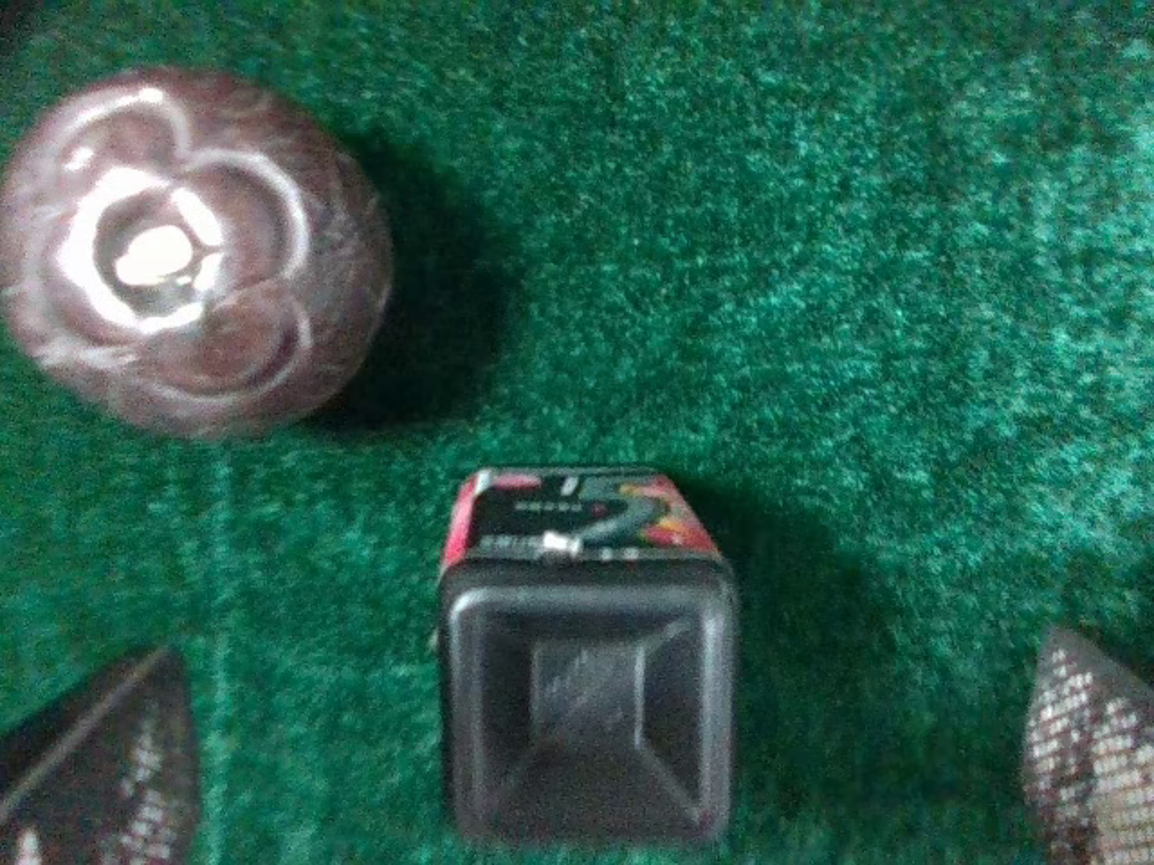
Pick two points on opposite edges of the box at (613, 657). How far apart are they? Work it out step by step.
True span: about 3.9 cm
Opposite edges: (438, 653), (735, 661)
Span in pixels = sqrt((735 - 438)^2 + (661 - 653)^2) = 297 px
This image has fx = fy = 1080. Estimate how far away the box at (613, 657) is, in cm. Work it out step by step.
Depth = focal length * true span / span in pixels = 1080 * 3.9 / 297 = 14.2 cm
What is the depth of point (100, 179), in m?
0.15
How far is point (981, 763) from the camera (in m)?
0.23
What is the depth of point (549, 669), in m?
0.14
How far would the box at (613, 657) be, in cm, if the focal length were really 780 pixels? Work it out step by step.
Depth = focal length * true span / span in pixels = 780 * 3.9 / 297 = 10.2 cm
